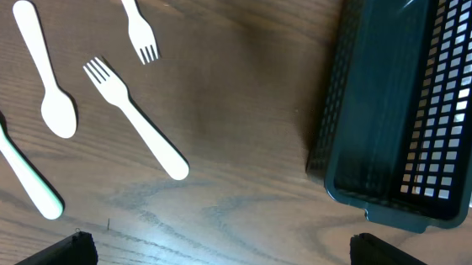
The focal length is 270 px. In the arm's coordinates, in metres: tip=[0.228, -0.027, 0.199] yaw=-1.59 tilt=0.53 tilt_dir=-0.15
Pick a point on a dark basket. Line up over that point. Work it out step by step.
Dark basket: pixel (395, 197)
Going straight down, the gripper lands at: (203, 194)
Gap right in the image ≈ 0.213 m
Gap up in the image ≈ -0.001 m
Image right, in the arm's axes = (cos(yaw), sin(yaw)) = (cos(-1.59), sin(-1.59)) = (-0.019, -1.000)
Image up, in the arm's axes = (-sin(yaw), cos(yaw)) = (1.000, -0.019)
Move = gap right × image right + gap up × image up = 0.213 × (-0.019, -1.000) + (-0.001) × (1.000, -0.019) = (-0.005, -0.213) m
New position = tip + move = (0.228, -0.027) + (-0.005, -0.213) = (0.223, -0.240) m
Length of the move = √((-0.005)² + (-0.213)²) = 0.213 m
Lined up before moving (within 0.02 m)? 0.213 ≥ 0.02, so no
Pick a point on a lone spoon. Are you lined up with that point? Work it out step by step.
Lone spoon: pixel (45, 76)
Going straight down, the gripper lands at: (203, 194)
Gap right in the image ≈ -0.175 m
Gap up in the image ≈ 0.128 m
Image right, in the arm's axes = (cos(yaw), sin(yaw)) = (cos(-1.59), sin(-1.59)) = (-0.019, -1.000)
Image up, in the arm's axes = (-sin(yaw), cos(yaw)) = (1.000, -0.019)
Move = gap right × image right + gap up × image up = -0.175 × (-0.019, -1.000) + 0.128 × (1.000, -0.019) = (0.131, 0.173) m
New position = tip + move = (0.228, -0.027) + (0.131, 0.173) = (0.359, 0.146) m
Length of the move = √(0.131² + 0.173²) = 0.217 m
Lined up (within 0.02 m)? 0.217 ≥ 0.02, so no
